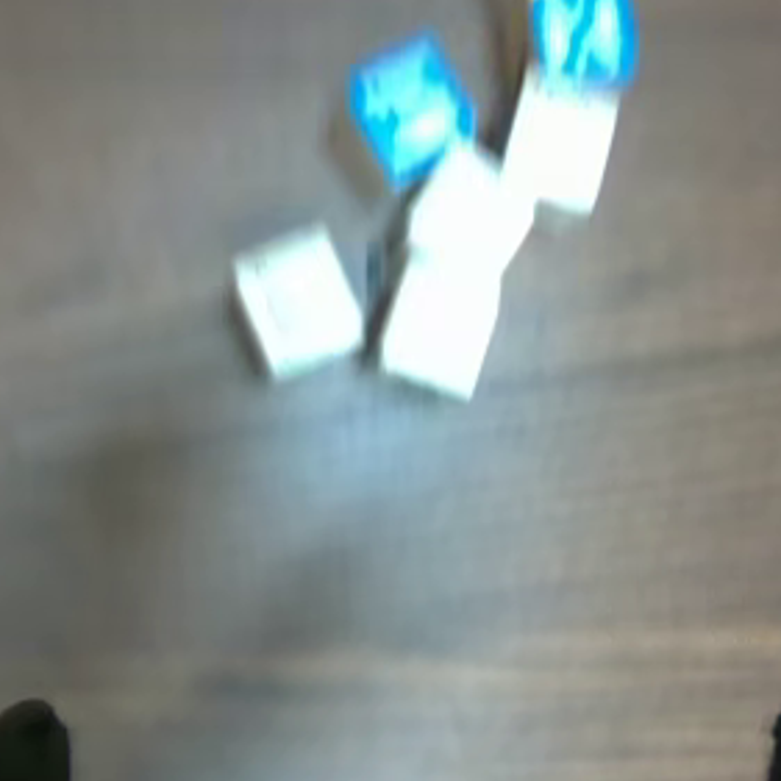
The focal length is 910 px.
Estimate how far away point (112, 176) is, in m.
0.275
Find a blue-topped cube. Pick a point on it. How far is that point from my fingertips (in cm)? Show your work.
Where the fingertips would meet: pixel (395, 753), depth ~ 9.5 cm
Blue-topped cube: pixel (409, 98), depth ~ 25.9 cm
Forward = object depth - fingertip depth = 25.9 - 9.5 = 16.4 cm
Right of the fingertips ~ 0.3 cm
Down from the fingertips ~ -13.0 cm
Distance = sqrt(forward**2 + right**2 + down**2) = sqrt(16.4**2 + 0.3**2 + (-13.0)**2) = 20.9 cm
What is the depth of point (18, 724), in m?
0.086
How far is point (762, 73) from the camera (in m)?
0.312
